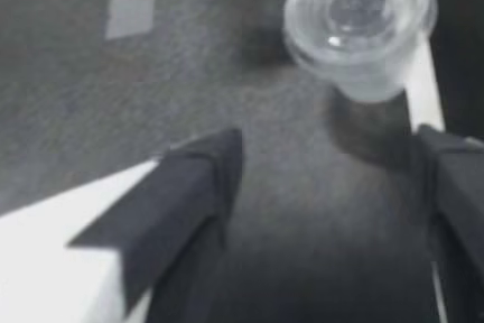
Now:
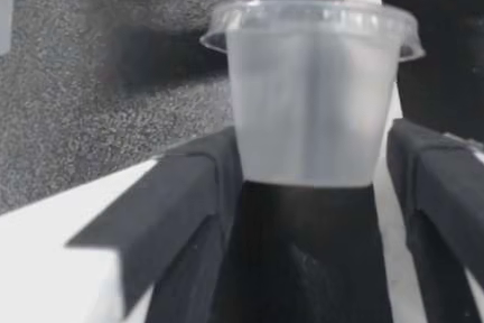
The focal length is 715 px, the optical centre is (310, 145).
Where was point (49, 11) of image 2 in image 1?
[180, 4]
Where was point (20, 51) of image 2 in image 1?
[158, 29]
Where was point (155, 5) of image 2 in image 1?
[256, 0]
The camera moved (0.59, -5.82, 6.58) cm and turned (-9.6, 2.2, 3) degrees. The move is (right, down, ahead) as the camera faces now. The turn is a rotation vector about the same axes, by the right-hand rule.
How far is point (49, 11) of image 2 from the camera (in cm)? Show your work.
Match in image 1: (180, 4)
Lens distortion: small
With the camera's turn undone = (180, 4) rotated by (9.6, -2.2, -3) degrees = (133, -119)
Shift in y = -119 - 11 = -130 px
Pixels from centre = -119 - 145 = -264 px
Depth = (focal length × move down - pixels from centre × move ahead) / shift = (715 × (-5.82) - (-264) × 6.58) / (-130) = (-4161.3 - (-1737.12)) / (-130) = -2424.18 / (-130) = 18.6 cm
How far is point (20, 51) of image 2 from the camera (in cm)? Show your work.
Match in image 1: (158, 29)
Lens distortion: small
With the camera's turn undone = (158, 29) rotated by (9.6, -2.2, -3) degrees = (113, -91)
Shift in y = -91 - 51 = -142 px
Pixels from centre = -91 - 145 = -236 px
Depth = (focal length × move down - pixels from centre × move ahead) / shift = (715 × (-5.82) - (-236) × 6.58) / (-142) = (-4161.3 - (-1552.88)) / (-142) = -2608.42 / (-142) = 18.4 cm
